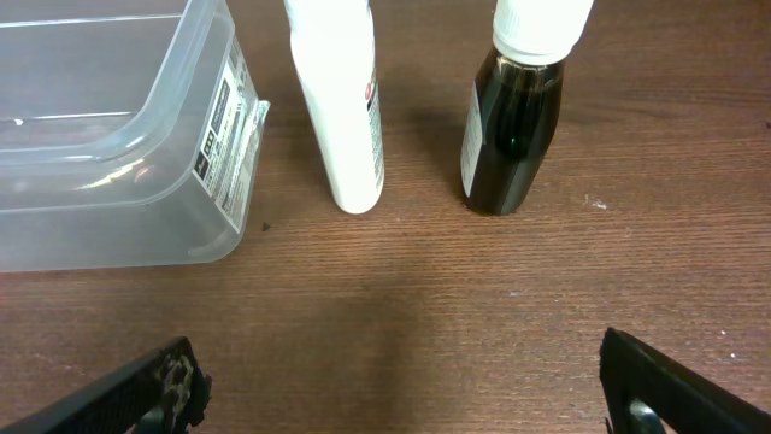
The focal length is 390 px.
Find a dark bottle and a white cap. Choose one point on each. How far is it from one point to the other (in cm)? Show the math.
Dark bottle: at (518, 83), depth ≈ 14.5 cm
White cap: at (539, 24), depth ≈ 12.6 cm
Offset across the image ≈ 1.3 cm
Depth offset = 14.5 − 12.6 = 1.9 cm
Total distance = √(offset across the image² + depth offset²) = √(1.3² + 1.9²) = 2.3 cm
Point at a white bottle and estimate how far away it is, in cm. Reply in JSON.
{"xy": [333, 30], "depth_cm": 12.8}
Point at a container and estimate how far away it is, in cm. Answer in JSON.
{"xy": [109, 156], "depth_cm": 11.9}
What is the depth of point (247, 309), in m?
0.19
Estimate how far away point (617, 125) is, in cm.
23.7
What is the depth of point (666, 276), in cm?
18.8
